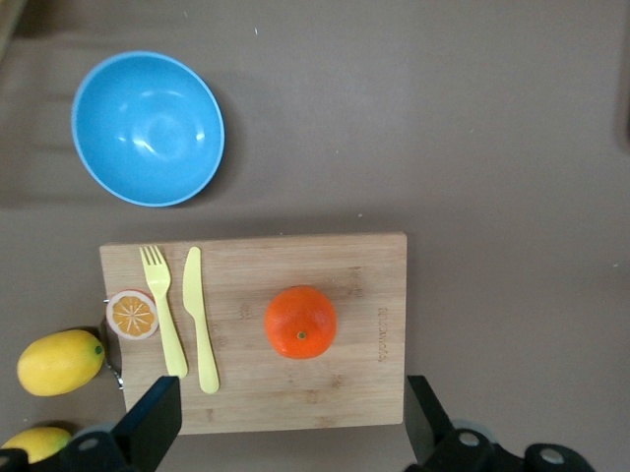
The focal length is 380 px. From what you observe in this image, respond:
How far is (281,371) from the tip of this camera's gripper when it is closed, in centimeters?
29.5

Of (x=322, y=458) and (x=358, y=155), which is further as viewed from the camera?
(x=322, y=458)

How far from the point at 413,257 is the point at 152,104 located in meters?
0.318

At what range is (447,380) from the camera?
1.536 feet

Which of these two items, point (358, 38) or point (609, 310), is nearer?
point (358, 38)

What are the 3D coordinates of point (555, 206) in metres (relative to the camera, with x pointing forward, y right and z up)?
(0.427, 0.268, 0.038)

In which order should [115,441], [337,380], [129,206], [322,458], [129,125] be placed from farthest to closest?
[322,458] → [337,380] → [129,206] → [129,125] → [115,441]

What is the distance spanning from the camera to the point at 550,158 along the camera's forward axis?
415 millimetres

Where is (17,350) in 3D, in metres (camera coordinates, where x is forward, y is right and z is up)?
(0.440, -0.350, -0.128)

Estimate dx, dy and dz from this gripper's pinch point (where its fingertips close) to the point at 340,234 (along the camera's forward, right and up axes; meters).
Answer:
(0.251, 0.034, 0.068)

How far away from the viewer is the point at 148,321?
42.0 centimetres

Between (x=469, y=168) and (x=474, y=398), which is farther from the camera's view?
(x=474, y=398)

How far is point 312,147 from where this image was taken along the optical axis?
40.3 centimetres

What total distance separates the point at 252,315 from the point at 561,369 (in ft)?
1.270

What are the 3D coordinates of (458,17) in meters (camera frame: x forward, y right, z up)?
(0.381, 0.141, 0.225)

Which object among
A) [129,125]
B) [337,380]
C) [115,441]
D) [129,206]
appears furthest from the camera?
[337,380]

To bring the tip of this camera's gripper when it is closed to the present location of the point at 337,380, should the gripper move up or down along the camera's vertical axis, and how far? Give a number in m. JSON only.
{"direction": "down", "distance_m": 0.102}

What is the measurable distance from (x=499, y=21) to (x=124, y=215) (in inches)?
17.36

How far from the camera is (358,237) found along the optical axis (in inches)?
16.24

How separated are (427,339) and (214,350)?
9.88 inches

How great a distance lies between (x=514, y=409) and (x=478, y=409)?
46mm

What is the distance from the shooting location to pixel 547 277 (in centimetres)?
44.5

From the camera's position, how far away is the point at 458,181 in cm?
41.7

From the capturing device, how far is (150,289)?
0.416 m

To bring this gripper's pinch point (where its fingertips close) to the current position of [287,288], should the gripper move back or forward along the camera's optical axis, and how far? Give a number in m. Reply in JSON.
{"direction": "forward", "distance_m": 0.257}

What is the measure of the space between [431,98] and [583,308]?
1.018 ft

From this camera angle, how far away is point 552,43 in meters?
0.390
